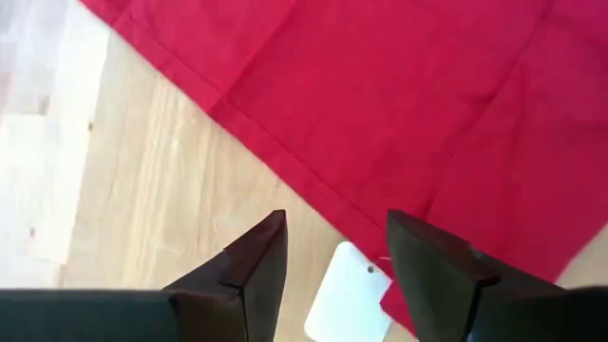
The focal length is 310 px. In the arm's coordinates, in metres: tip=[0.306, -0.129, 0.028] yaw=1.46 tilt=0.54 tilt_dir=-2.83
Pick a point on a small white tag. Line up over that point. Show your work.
Small white tag: pixel (347, 318)
Going straight down, the gripper lands at: (349, 224)
Error right in the picture ~ -0.002 m
Error up in the picture ~ -0.046 m
Picture right, in the arm's axes = (cos(yaw), sin(yaw)) = (cos(1.46), sin(1.46)) = (0.111, 0.994)
Picture up, in the arm's axes = (-sin(yaw), cos(yaw)) = (-0.994, 0.111)
Move = error right * picture right + error up * picture up = -0.002 * (0.111, 0.994) + (-0.046) * (-0.994, 0.111) = (0.046, -0.007) m
Goal = tip + move = (0.306, -0.129) + (0.046, -0.007) = (0.352, -0.136) m
Distance to move = sqrt(0.046**2 + (-0.007)**2) = 0.047 m
Already lined up (within 0.02 m)? 0.047 >= 0.02, so no
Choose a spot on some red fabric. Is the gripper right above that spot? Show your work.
Red fabric: pixel (419, 105)
Going straight down, the gripper lands at: (349, 224)
Error right in the picture ~ 0.036 m
Error up in the picture ~ 0.058 m
Picture right, in the arm's axes = (cos(yaw), sin(yaw)) = (cos(1.46), sin(1.46)) = (0.111, 0.994)
Picture up, in the arm's axes = (-sin(yaw), cos(yaw)) = (-0.994, 0.111)
Move = error right * picture right + error up * picture up = 0.036 * (0.111, 0.994) + 0.058 * (-0.994, 0.111) = (-0.054, 0.042) m
Goal = tip + move = (0.306, -0.129) + (-0.054, 0.042) = (0.252, -0.087) m
Distance to move = sqrt((-0.054)**2 + 0.042**2) = 0.068 m
Lined up (within 0.02 m)? 0.068 >= 0.02, so no
